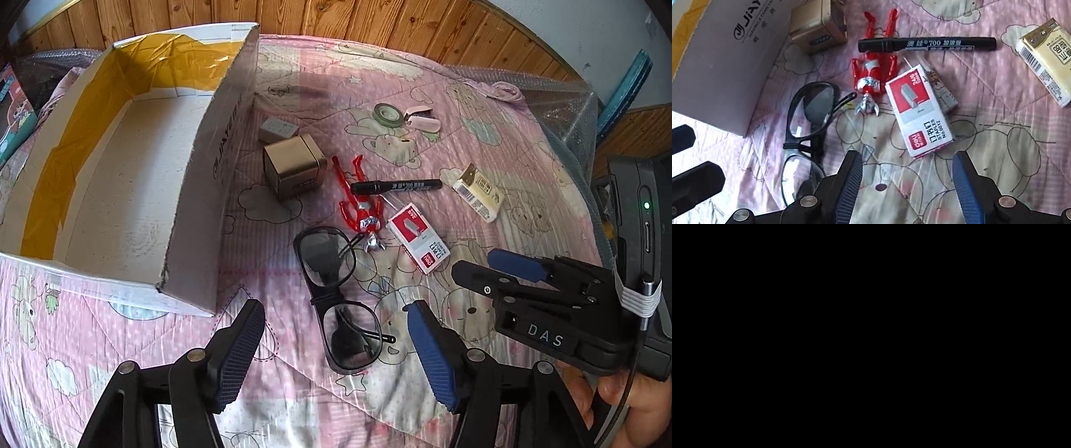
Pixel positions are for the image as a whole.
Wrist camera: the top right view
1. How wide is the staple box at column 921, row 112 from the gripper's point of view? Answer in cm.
The staple box at column 921, row 112: about 3.8 cm.
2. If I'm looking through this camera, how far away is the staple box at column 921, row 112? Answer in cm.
Close to 19.0 cm.
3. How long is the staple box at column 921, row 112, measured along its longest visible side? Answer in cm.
Estimated 7.1 cm.
